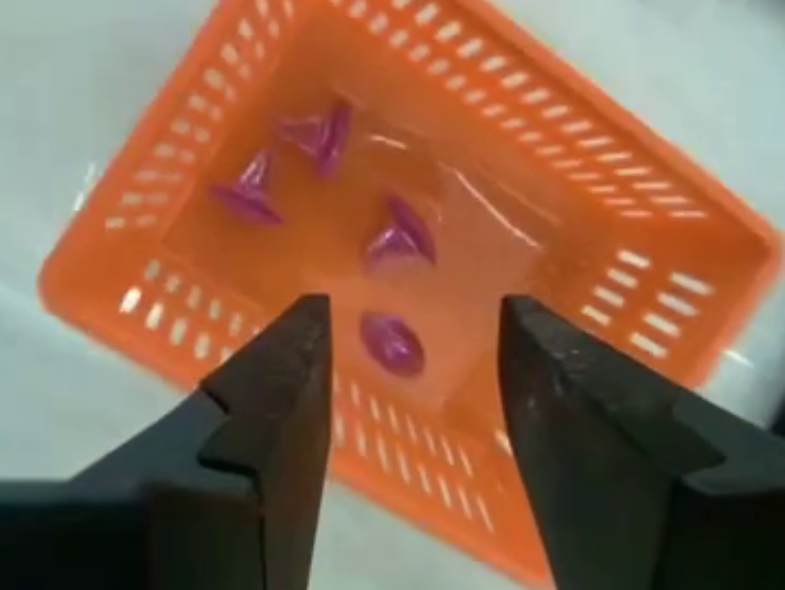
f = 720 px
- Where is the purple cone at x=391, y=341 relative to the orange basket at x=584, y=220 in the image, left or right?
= left
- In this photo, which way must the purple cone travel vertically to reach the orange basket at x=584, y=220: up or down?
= up
